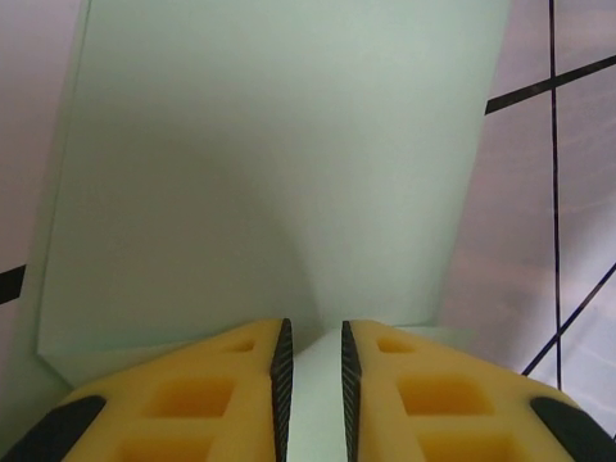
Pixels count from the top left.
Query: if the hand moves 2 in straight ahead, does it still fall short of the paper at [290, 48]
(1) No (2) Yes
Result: 1
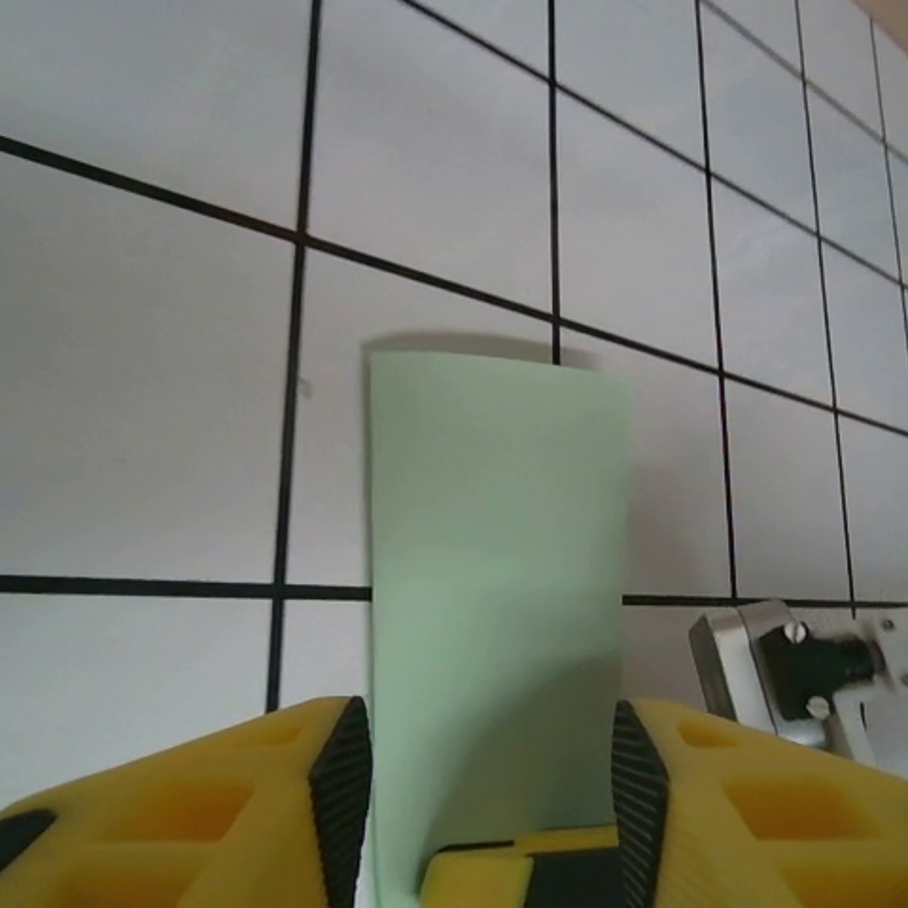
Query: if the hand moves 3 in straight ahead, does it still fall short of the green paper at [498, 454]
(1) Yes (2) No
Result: 1
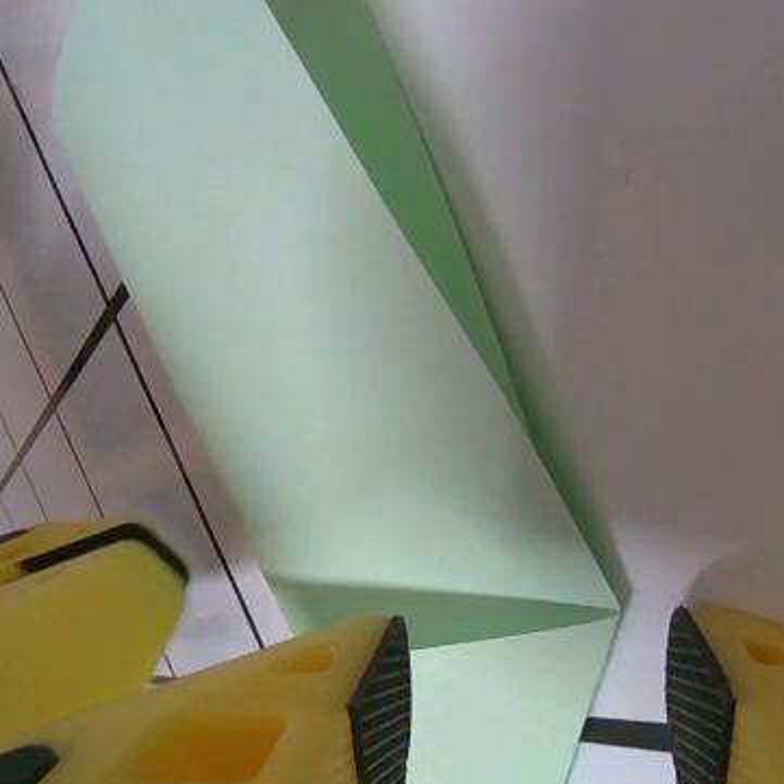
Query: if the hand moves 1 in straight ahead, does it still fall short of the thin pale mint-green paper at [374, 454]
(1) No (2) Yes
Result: 2
